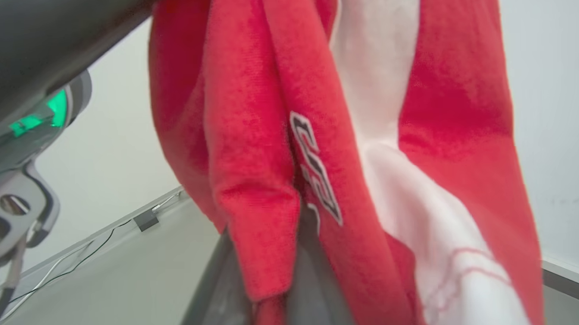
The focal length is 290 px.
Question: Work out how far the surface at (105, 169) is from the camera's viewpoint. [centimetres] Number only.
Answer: 70.1

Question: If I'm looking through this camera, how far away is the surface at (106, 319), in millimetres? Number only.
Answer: 571

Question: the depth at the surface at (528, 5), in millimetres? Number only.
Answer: 425

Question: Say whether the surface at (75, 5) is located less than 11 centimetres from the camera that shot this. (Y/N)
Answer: Y

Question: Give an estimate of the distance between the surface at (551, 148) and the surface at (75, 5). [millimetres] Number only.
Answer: 636

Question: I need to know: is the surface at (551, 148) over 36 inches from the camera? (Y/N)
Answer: N

